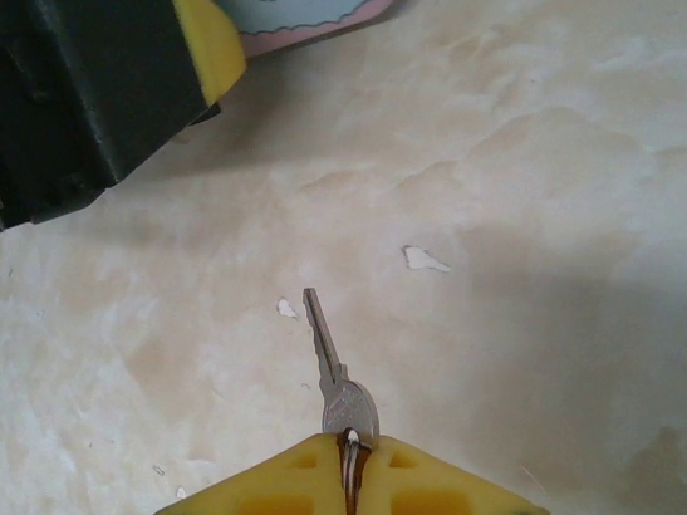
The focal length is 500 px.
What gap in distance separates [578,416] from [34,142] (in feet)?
0.50

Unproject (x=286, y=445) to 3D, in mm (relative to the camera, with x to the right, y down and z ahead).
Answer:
(-18, 61, 158)

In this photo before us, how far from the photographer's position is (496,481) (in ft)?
0.39

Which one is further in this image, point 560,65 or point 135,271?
point 135,271

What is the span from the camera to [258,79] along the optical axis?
0.21m

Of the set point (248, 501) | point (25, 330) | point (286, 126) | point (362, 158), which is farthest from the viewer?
point (25, 330)

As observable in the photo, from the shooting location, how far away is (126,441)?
0.20 metres

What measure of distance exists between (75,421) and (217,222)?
0.12 metres

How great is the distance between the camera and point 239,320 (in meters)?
0.18

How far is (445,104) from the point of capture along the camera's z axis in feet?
0.51

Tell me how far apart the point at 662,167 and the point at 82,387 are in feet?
0.81

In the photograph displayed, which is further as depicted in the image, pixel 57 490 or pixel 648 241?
pixel 57 490

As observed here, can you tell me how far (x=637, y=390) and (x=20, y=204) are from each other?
0.513ft

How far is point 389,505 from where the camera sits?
0.221 feet

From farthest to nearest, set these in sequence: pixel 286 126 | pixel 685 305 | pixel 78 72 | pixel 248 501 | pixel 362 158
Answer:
pixel 286 126 → pixel 362 158 → pixel 78 72 → pixel 685 305 → pixel 248 501

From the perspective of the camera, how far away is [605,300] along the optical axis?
116mm

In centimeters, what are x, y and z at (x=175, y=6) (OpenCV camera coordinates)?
(-4.9, -7.2, 14.4)

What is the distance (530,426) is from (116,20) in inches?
5.91

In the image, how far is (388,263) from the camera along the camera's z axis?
0.15 metres

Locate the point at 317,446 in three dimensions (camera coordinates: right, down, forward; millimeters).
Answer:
(-5, 33, 84)

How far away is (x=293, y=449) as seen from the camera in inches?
3.27

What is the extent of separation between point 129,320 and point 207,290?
5.2cm
